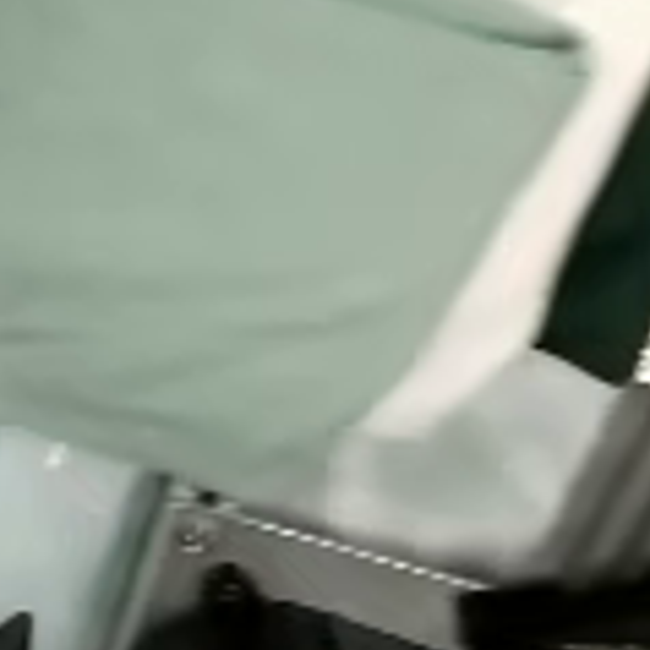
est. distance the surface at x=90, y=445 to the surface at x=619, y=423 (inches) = 7
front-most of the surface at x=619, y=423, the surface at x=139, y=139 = surface at x=139, y=139
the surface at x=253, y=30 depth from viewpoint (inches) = 14
